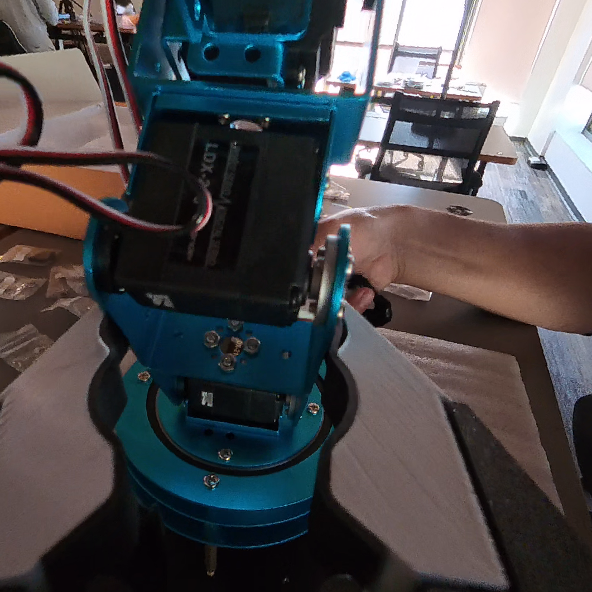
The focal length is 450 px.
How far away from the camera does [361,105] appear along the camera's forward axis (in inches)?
4.40

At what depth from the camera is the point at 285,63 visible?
117 millimetres

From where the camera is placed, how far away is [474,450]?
83 millimetres

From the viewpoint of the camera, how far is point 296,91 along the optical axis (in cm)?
11.4

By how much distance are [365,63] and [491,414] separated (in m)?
0.29

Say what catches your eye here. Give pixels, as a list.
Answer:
- orange-sided open box [41,200]

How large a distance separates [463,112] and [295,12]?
7.721 ft

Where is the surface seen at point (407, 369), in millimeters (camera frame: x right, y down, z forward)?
(24, 17, 104)

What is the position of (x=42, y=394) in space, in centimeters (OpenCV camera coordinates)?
(-5.2, 2.0, 8.4)

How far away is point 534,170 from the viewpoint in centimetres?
509.3

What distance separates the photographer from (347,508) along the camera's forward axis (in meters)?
0.07

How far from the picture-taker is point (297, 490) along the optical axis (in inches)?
6.59

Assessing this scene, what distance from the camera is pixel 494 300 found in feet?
1.40
